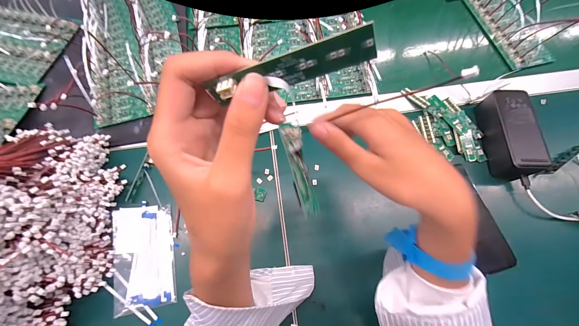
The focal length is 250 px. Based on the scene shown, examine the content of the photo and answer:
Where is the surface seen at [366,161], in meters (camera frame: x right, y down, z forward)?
(0.059, -0.001, 0.191)

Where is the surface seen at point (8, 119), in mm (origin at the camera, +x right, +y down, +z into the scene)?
(-462, -72, 417)

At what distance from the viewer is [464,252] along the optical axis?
198mm

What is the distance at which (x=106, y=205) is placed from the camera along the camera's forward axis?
376 mm

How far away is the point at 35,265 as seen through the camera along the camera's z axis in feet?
0.982

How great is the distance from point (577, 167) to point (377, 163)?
16.45 inches

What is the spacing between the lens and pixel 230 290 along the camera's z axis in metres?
0.194

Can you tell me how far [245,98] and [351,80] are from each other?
0.385 m

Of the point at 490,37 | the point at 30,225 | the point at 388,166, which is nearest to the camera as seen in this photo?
the point at 388,166

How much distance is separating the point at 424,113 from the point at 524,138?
5.30 inches

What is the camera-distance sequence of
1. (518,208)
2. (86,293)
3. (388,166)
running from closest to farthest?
(388,166), (86,293), (518,208)

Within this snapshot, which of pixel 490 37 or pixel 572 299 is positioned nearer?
pixel 572 299

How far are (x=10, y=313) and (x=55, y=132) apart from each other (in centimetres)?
23.1

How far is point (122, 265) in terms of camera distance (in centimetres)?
35.9

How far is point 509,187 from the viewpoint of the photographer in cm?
39.6

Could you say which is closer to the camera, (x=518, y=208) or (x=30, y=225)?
(x=30, y=225)

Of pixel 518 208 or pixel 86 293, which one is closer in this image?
pixel 86 293

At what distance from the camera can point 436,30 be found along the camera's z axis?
0.598 m

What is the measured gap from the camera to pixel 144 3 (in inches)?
20.81

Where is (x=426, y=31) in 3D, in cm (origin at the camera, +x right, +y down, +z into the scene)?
(33.5, -32.1, 61.7)

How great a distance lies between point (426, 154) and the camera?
0.179m

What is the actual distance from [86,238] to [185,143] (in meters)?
0.329

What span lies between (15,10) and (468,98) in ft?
2.836
